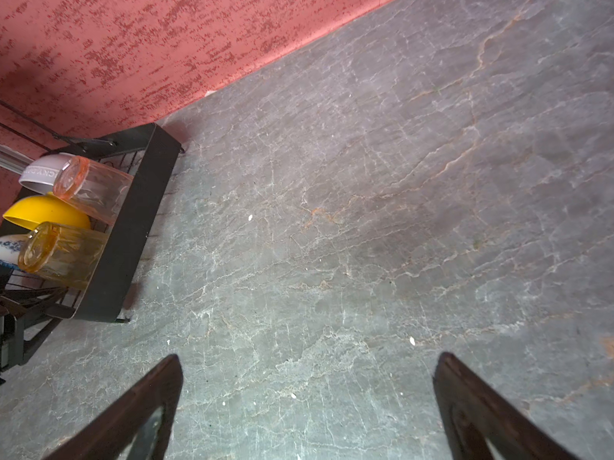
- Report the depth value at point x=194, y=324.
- ~32.7 centimetres
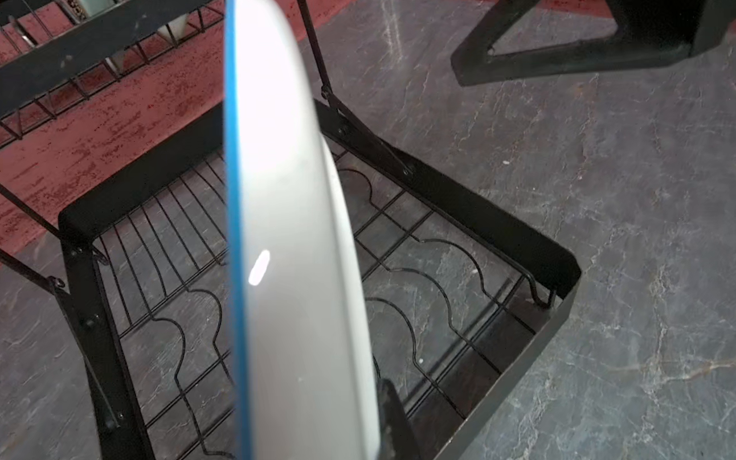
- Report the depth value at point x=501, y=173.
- ~38.1 centimetres
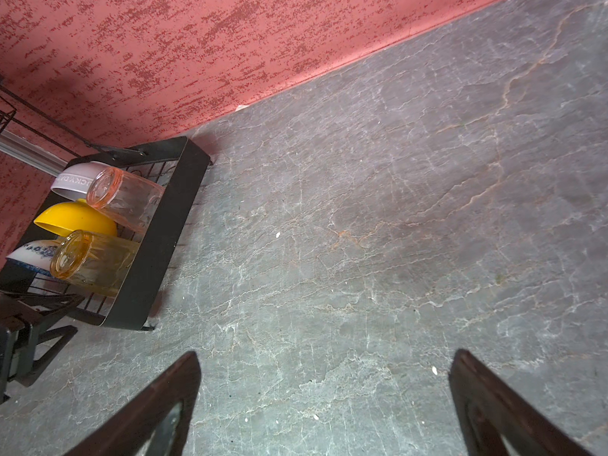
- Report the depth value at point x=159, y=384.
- ~8.3 centimetres
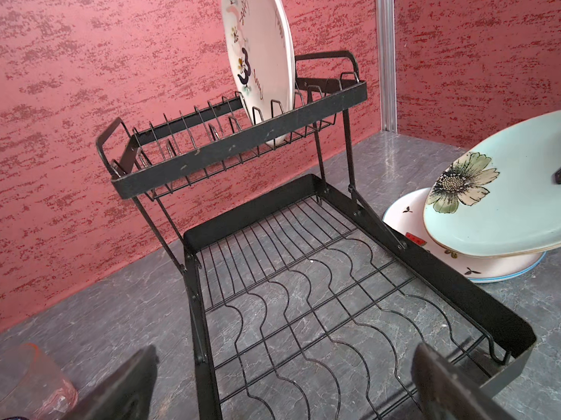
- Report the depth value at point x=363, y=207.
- ~39.5 centimetres
